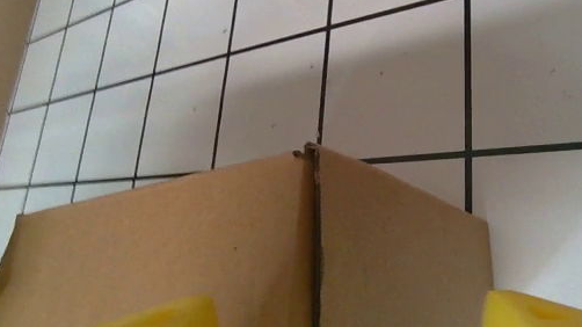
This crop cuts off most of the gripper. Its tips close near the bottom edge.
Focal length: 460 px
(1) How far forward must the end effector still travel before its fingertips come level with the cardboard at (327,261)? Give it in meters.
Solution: 0.010 meters
